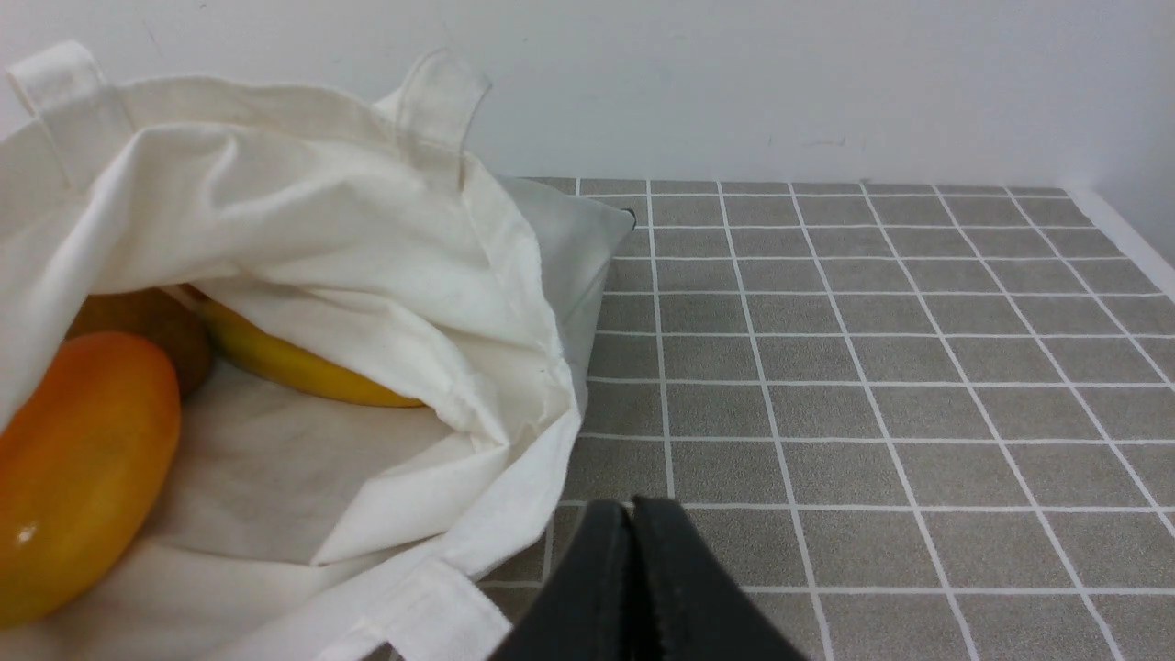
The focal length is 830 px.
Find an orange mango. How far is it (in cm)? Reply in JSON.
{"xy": [83, 458], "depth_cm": 30.6}
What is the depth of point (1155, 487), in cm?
37.3
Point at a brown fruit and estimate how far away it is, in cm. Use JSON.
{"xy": [148, 320], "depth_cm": 38.9}
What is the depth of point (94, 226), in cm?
29.7
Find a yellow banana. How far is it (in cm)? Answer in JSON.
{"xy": [295, 368], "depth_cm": 39.3}
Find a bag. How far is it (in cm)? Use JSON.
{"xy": [368, 238], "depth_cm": 34.8}
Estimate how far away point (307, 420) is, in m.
0.40
